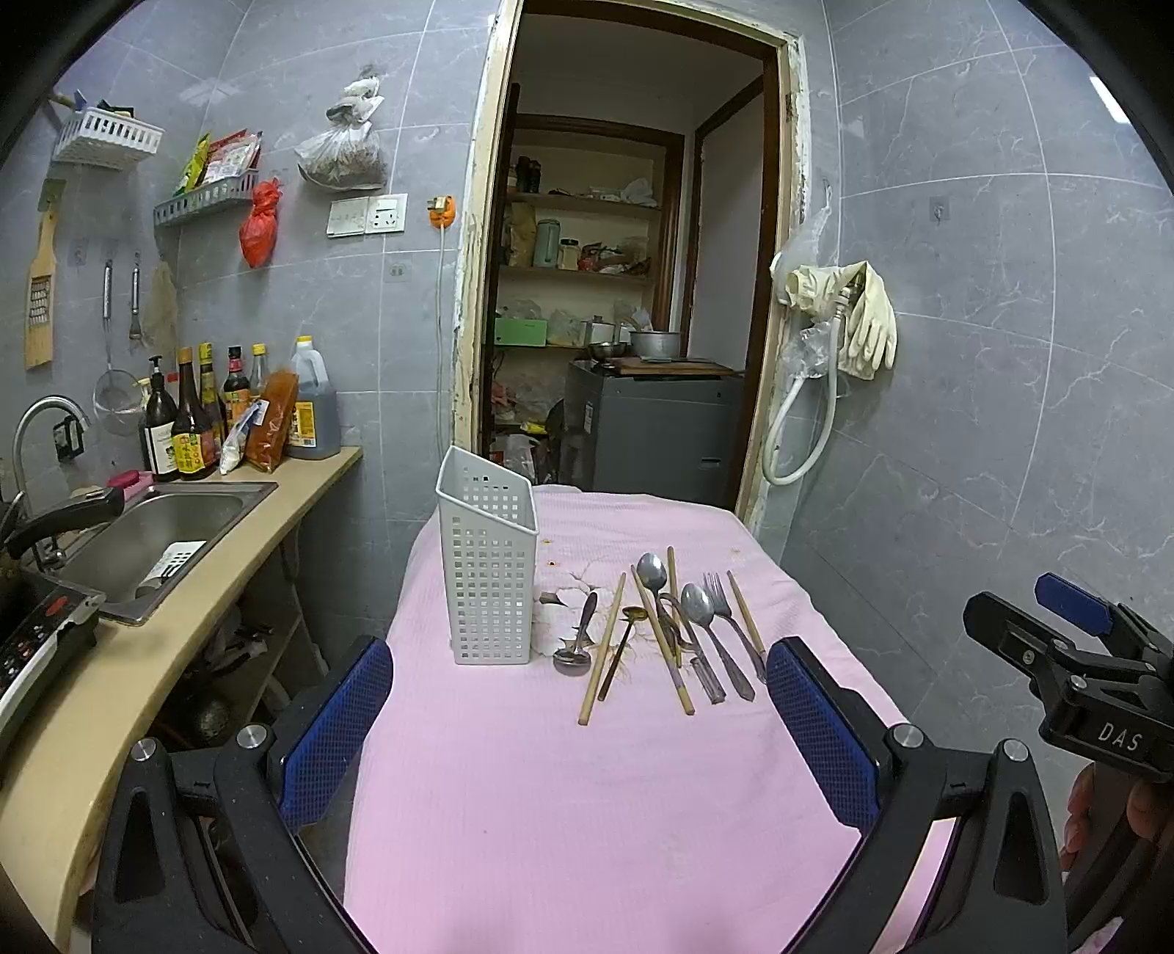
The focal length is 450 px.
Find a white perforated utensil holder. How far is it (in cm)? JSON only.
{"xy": [470, 548], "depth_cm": 33.1}
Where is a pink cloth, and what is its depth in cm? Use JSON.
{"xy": [507, 826], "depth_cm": 24.0}
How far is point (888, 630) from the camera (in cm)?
72.4
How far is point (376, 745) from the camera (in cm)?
28.4
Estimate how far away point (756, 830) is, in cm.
23.8
